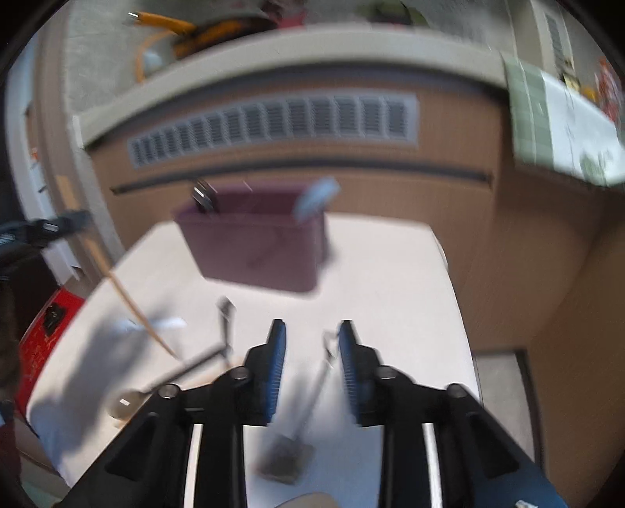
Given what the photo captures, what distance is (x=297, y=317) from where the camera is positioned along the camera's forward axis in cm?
25.9

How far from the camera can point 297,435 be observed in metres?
0.16

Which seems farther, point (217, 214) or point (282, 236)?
point (217, 214)

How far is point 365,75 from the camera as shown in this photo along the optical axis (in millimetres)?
262

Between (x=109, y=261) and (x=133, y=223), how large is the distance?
154mm

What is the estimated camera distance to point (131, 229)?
542 mm

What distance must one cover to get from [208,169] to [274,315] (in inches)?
12.49

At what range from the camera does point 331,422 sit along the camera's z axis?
6.54 inches

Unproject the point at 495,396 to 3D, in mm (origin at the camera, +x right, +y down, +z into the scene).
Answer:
(610, 435, 526)

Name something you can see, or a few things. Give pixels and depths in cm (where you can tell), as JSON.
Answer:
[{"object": "holder", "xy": [257, 246], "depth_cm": 25.0}, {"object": "small metal spatula", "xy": [285, 460], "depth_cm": 14.1}, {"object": "red box", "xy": [46, 336]}]

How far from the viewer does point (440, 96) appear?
254mm

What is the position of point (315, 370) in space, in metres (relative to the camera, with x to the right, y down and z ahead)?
(0.004, 0.097, 0.207)

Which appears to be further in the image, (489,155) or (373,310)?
(489,155)

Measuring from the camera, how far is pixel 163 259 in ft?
1.22

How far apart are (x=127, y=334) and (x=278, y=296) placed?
21.9 cm

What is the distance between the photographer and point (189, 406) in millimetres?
65

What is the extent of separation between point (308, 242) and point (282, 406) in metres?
0.16

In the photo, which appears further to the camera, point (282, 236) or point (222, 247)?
point (222, 247)
